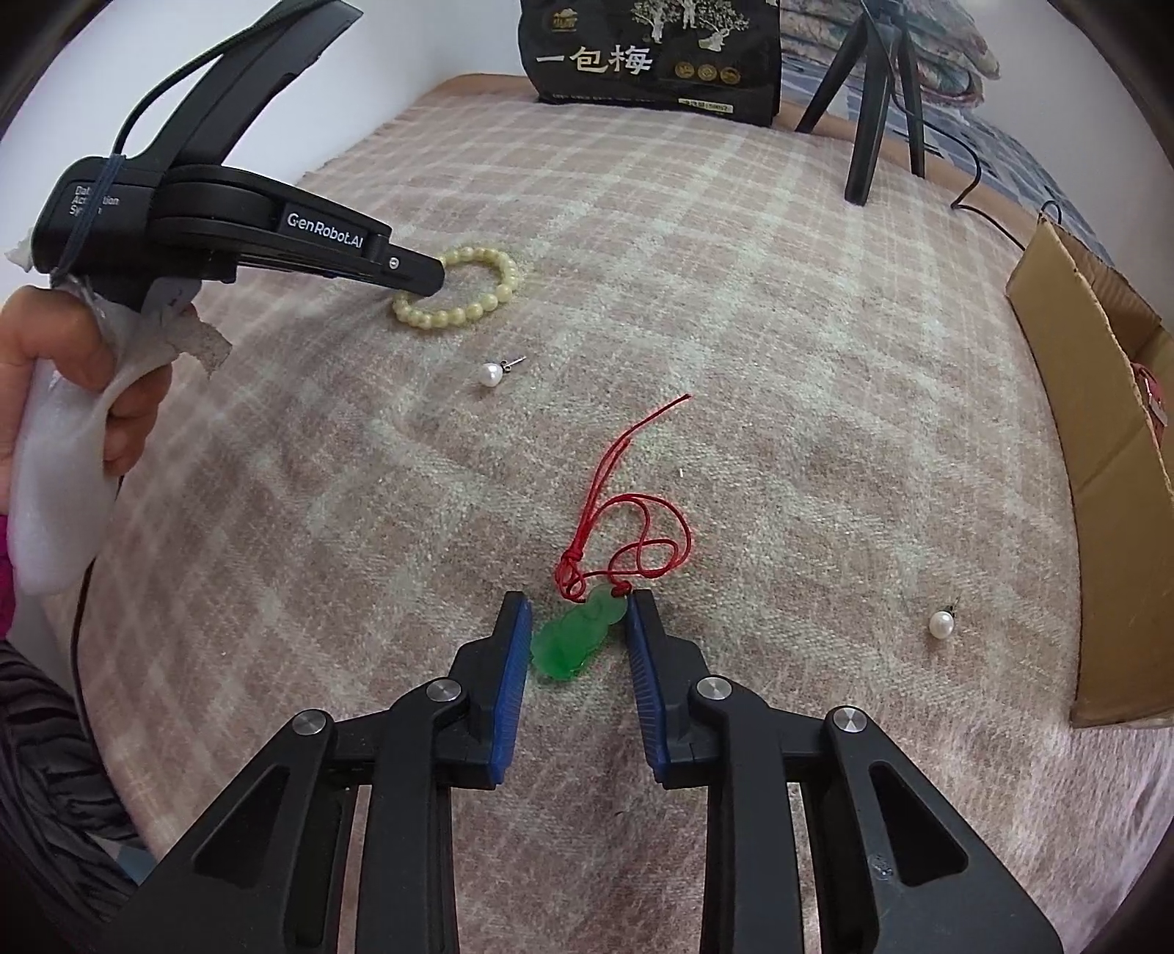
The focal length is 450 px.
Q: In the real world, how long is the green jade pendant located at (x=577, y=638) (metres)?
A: about 0.030 metres
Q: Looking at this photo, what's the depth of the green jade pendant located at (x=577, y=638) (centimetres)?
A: about 11.6 centimetres
